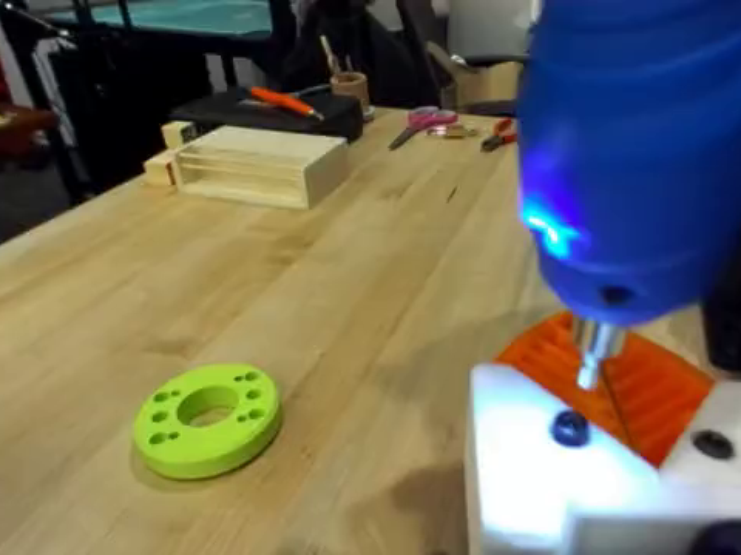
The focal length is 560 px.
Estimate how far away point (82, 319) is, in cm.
47.7
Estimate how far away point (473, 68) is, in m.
1.507
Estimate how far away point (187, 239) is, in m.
0.597
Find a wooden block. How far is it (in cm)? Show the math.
Location: (272, 168)
Endpoints: (175, 158), (346, 176)
Apparent size = √((346 − 175)² + (176 − 158)²) = 172 px
Real size ≈ 20.7 cm
Depth = focal length × real size ÷ apparent size = 560 × 20.7 ÷ 172 = 67.4 cm
